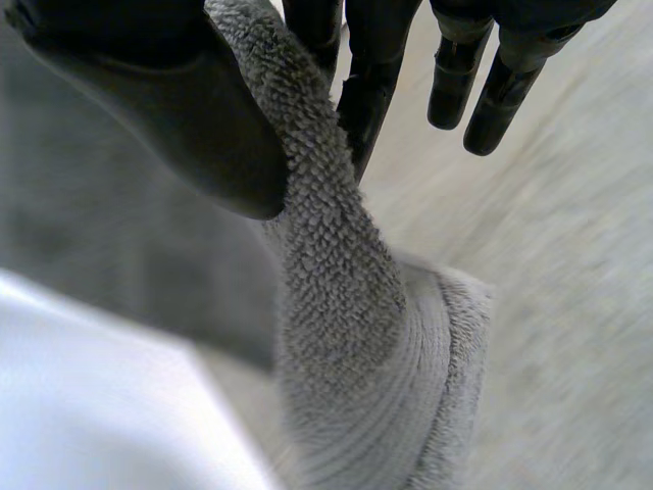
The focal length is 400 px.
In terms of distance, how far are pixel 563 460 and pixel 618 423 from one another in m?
0.08

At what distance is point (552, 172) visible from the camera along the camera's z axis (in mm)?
623

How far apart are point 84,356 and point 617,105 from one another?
2.991ft

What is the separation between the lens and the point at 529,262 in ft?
1.96

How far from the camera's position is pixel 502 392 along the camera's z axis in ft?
1.80

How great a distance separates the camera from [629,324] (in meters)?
0.51

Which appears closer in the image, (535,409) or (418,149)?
(535,409)

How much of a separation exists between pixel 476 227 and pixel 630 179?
0.22m

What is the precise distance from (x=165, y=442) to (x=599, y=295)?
2.132 feet

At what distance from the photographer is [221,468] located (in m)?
0.63

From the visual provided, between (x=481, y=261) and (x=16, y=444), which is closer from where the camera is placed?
(x=16, y=444)

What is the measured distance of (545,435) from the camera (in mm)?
509

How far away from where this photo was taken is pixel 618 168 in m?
0.58

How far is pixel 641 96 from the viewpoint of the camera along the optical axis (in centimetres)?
58.7

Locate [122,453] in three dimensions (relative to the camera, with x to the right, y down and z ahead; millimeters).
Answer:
(-264, 279, 524)

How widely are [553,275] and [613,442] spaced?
21.6 cm

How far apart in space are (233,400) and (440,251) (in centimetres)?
46.2

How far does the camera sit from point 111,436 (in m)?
0.54

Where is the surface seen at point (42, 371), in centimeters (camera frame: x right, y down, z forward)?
(-39.2, 18.1, 55.6)

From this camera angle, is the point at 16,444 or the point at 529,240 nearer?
the point at 16,444

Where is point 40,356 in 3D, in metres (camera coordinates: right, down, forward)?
(-0.408, 0.166, 0.574)
